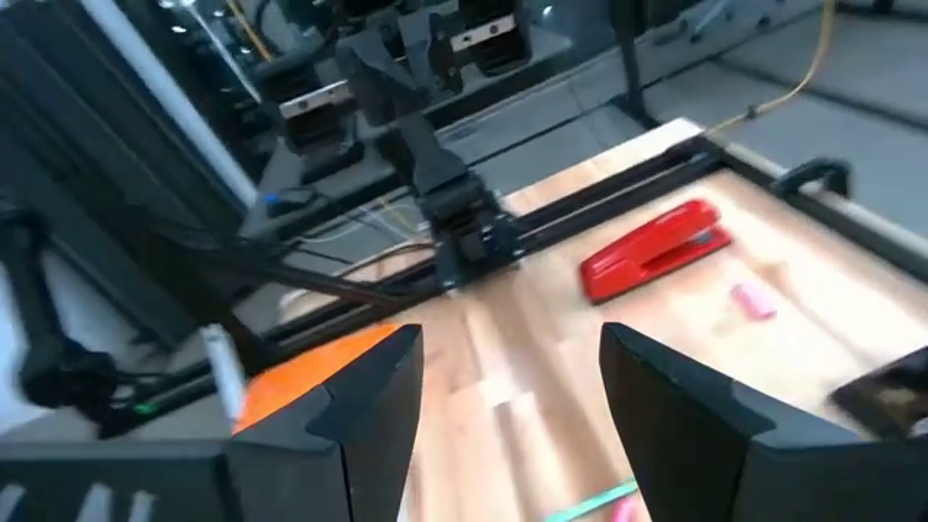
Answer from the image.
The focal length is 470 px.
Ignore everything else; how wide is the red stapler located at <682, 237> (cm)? Roughly 5.9 cm
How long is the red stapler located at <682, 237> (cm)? Roughly 16.6 cm
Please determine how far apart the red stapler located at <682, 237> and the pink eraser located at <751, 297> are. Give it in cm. Roughly 9.6 cm
